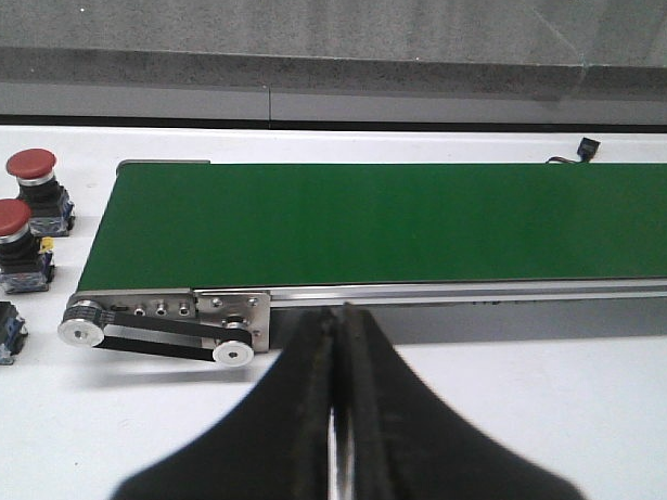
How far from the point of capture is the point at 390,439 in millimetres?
70

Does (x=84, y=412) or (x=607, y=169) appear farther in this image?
(x=607, y=169)

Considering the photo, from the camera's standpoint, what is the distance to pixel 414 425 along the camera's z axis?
73 mm

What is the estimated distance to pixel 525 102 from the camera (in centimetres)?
66.0

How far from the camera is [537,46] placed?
0.651 metres

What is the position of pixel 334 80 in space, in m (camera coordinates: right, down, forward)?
(0.001, -0.196, 0.607)

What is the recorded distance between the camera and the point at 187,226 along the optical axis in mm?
408

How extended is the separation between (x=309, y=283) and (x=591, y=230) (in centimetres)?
23.9

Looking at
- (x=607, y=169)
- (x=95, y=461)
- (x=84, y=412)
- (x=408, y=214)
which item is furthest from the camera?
(x=607, y=169)

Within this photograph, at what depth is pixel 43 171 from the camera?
0.441m

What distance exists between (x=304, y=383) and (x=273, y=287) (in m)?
0.288

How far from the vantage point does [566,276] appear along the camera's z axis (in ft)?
1.304

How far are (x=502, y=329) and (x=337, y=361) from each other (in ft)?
1.215

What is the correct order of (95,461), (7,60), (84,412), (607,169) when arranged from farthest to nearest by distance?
(7,60) > (607,169) > (84,412) > (95,461)

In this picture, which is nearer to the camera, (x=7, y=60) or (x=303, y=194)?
(x=303, y=194)

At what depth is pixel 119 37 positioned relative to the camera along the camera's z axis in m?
0.580

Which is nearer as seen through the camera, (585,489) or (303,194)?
(585,489)

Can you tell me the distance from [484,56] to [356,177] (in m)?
0.269

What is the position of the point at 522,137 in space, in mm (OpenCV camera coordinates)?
(241, -144, 674)

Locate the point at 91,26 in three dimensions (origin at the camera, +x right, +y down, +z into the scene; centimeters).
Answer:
(-27.4, -25.3, 59.6)

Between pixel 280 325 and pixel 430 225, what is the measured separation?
5.73 inches

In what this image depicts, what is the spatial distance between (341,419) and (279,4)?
691 mm

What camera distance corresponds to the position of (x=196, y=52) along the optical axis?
57.0 cm
